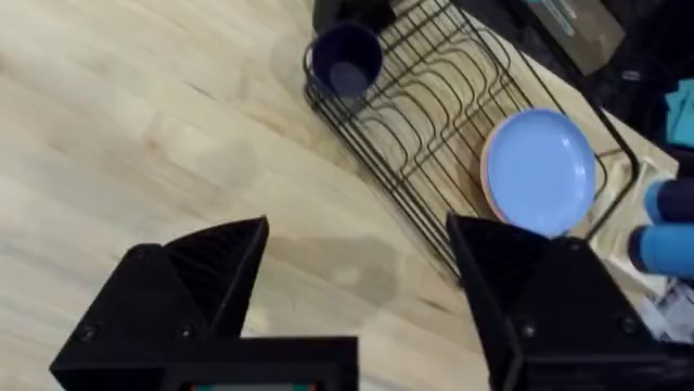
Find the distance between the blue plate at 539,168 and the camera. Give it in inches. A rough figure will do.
22
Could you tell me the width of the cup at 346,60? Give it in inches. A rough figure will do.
3
